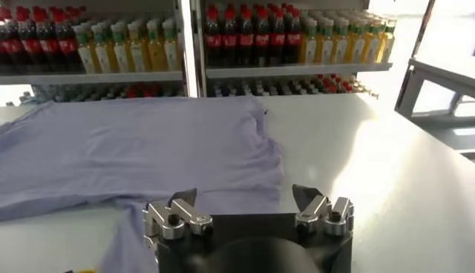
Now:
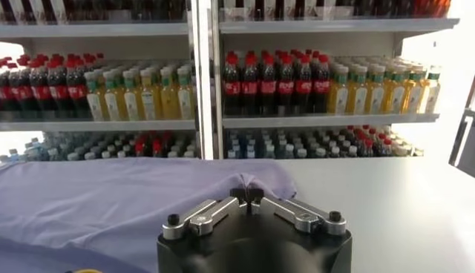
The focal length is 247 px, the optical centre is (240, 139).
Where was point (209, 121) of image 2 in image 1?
[194, 72]
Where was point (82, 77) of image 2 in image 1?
[71, 31]
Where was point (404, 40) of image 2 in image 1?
out of view
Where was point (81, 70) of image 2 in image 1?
[68, 23]
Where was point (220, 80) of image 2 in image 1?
[202, 34]
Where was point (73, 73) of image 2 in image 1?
[61, 27]
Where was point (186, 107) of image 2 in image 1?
[173, 60]
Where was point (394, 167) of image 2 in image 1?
[334, 100]
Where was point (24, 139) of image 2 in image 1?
[17, 93]
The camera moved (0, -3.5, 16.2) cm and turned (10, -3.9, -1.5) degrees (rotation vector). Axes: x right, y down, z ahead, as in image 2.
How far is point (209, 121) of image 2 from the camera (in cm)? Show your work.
In image 1: (194, 72)
Lens distortion: small
Without the rotation = (194, 72) rotated by (-10, 3.9, 1.5) degrees = (214, 116)
Shift in x = 214 - 209 = 5 px, too small to triangulate
Depth by eye ≈ 88.4 cm
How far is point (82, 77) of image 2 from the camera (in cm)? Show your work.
In image 1: (71, 31)
Lens distortion: small
Without the rotation = (71, 31) rotated by (-10, 3.9, 1.5) degrees = (105, 79)
Shift in x = 105 - 82 = 23 px
Pixels from centre = 105 - 240 = -135 px
Depth = (focal length · move right - pixels from centre · move ahead) / shift = (247 · 0 - (-135) · 16.2) / 23 = (0 - (-2187)) / 23 = 2187 / 23 = 95.1 cm
